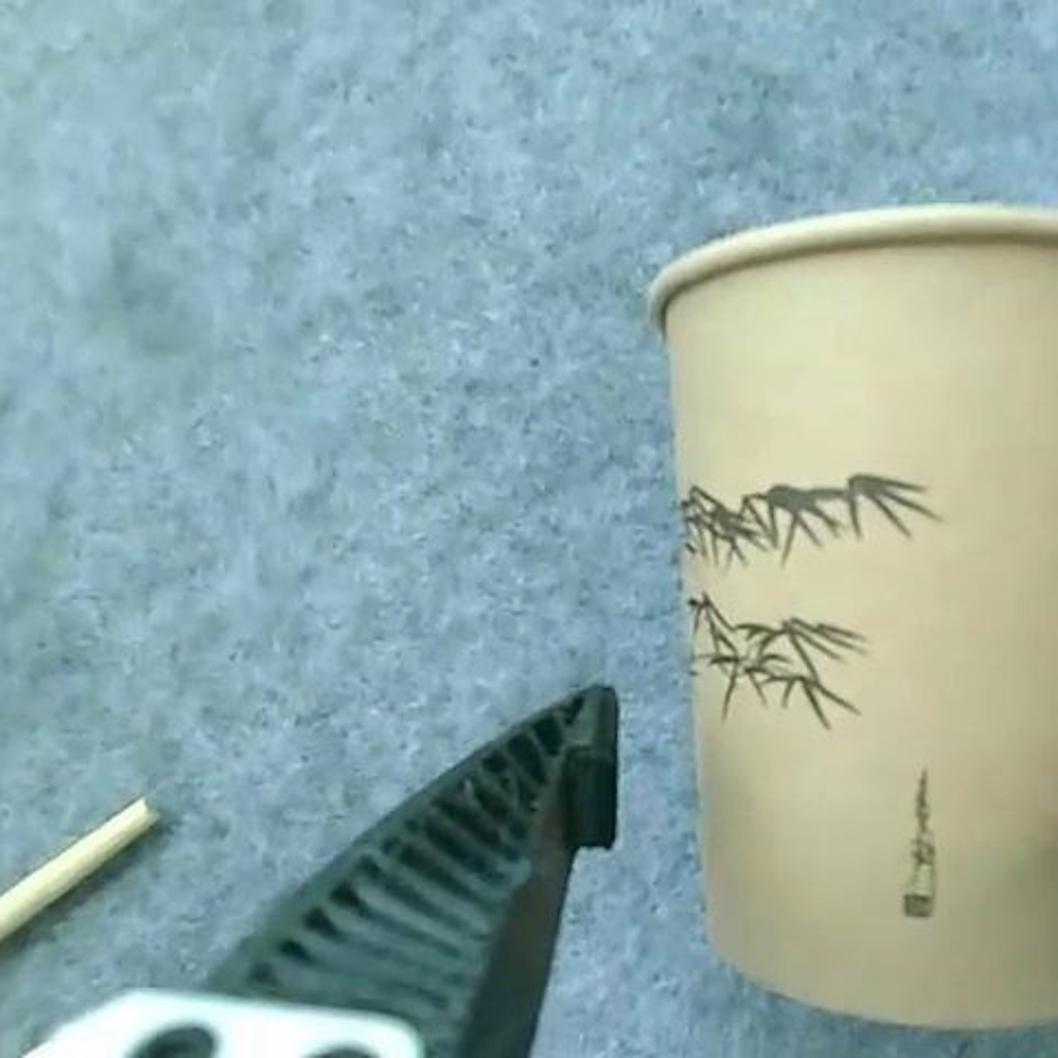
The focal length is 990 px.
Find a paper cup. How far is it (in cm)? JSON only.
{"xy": [931, 397], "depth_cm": 10.3}
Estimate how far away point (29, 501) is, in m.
0.175
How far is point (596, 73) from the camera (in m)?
0.186
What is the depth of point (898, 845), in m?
0.110
